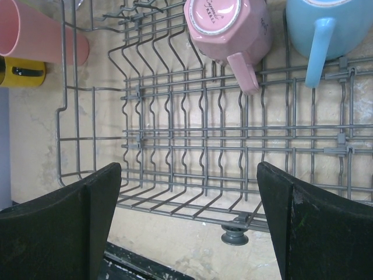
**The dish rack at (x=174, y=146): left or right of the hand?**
left

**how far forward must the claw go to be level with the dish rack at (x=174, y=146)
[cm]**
14

